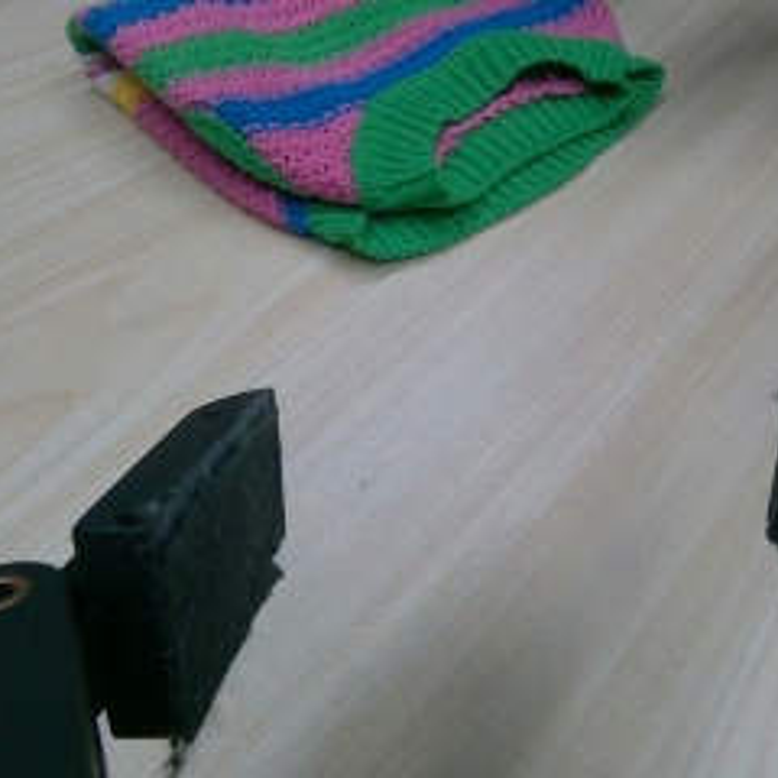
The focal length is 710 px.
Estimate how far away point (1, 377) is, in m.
0.164
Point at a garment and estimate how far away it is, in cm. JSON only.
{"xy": [377, 111], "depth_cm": 21.0}
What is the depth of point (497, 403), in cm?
17.3
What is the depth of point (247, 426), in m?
0.085
